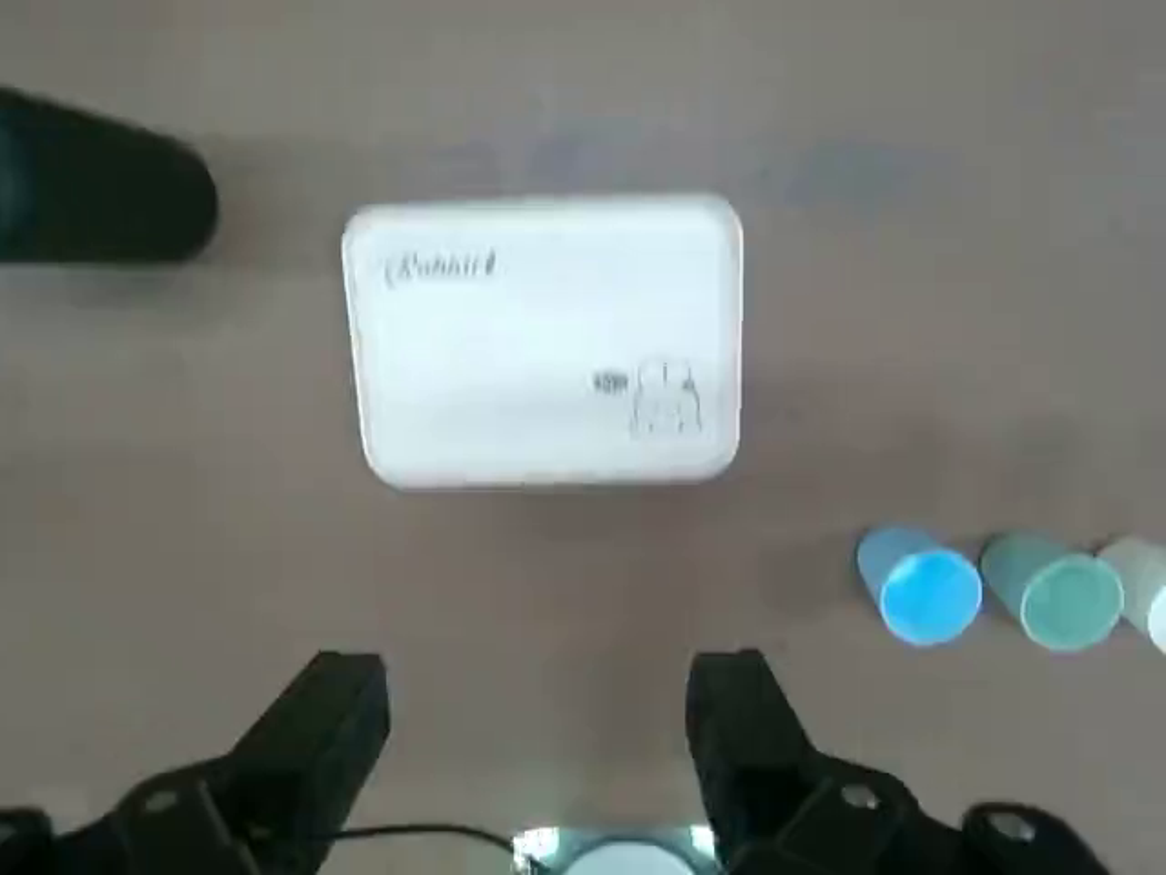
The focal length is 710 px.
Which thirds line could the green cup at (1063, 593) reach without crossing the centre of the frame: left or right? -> right
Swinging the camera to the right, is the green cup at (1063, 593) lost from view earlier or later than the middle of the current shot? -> later
